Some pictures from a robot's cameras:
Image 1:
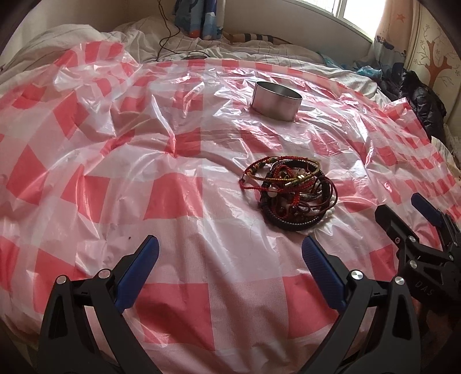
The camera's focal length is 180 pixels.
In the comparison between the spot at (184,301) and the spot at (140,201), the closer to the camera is the spot at (184,301).
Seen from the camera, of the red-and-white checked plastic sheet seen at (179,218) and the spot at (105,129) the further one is the spot at (105,129).
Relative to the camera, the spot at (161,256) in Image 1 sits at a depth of 12 centimetres.
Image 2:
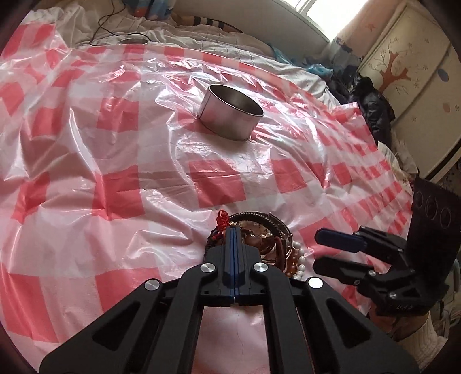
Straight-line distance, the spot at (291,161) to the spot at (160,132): 20 centimetres.
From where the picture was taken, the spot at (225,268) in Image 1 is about 12 centimetres away.
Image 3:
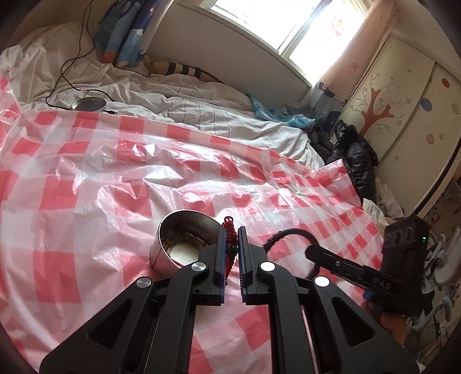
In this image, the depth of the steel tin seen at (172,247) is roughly 21 centimetres.
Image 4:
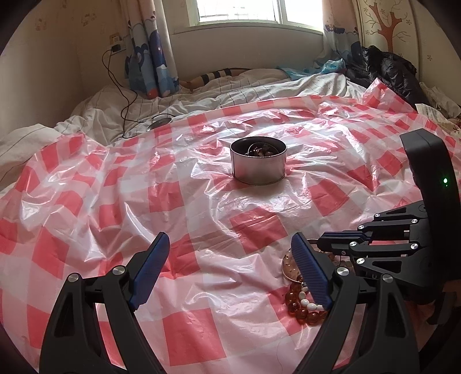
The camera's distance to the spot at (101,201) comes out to 27 centimetres.
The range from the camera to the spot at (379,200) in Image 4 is 20 centimetres.
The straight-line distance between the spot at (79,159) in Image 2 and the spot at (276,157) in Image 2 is 26 centimetres.
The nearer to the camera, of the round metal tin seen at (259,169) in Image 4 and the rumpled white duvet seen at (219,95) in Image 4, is the round metal tin.
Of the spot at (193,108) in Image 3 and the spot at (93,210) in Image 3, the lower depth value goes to the spot at (93,210) in Image 3.
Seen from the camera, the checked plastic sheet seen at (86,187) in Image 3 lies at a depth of 18 centimetres.
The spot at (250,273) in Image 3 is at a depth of 8 centimetres.
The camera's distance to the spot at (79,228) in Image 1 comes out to 12 centimetres.
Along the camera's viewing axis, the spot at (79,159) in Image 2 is 13 centimetres out.
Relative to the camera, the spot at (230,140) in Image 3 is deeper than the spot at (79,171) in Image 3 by 28 centimetres.
